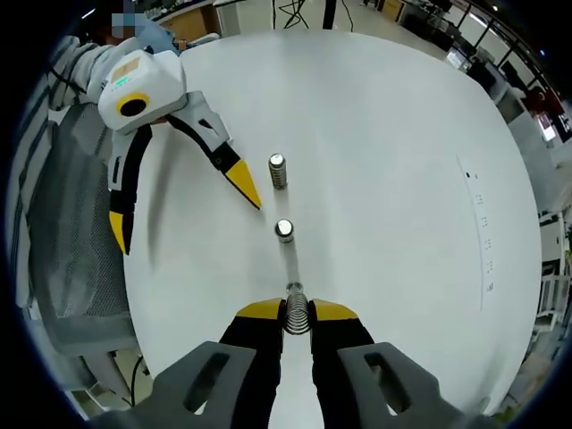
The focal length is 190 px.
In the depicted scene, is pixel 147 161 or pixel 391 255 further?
pixel 147 161

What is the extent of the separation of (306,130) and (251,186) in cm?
12.3

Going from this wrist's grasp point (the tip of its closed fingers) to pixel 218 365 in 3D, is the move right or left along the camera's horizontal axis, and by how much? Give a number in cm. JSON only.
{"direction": "left", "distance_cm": 2.9}

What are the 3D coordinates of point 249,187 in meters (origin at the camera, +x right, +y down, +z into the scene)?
(-0.039, -0.028, 0.167)

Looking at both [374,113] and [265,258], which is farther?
[374,113]

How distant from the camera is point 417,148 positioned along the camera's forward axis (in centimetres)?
23.4

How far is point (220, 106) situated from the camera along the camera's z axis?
0.24 meters

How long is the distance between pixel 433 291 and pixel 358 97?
31.2cm

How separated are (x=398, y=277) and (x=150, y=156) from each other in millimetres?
388

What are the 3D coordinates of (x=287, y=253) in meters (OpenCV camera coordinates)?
(-0.006, 0.037, 0.199)

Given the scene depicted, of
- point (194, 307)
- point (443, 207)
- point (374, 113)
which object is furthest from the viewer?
point (374, 113)

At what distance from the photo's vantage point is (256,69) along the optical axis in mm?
266

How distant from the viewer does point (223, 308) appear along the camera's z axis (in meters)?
0.18

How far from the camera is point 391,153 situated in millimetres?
229

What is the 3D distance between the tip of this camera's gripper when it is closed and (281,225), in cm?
6.1

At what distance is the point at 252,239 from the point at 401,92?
1.233 feet

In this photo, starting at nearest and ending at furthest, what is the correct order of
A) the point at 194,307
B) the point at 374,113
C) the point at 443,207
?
the point at 194,307, the point at 443,207, the point at 374,113

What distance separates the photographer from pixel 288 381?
0.16m

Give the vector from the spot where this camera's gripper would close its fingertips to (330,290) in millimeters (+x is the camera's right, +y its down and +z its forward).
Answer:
(36, 15, 65)

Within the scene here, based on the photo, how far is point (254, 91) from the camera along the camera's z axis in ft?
0.82

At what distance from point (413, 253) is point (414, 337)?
117 millimetres

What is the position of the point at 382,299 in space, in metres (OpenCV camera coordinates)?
(0.104, 0.095, 0.188)

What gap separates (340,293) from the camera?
19.0cm

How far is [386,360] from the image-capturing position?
4.5cm

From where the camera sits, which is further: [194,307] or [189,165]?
[189,165]

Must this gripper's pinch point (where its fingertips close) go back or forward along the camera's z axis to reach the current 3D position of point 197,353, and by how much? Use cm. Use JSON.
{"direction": "back", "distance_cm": 7.7}

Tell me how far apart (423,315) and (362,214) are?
0.16m
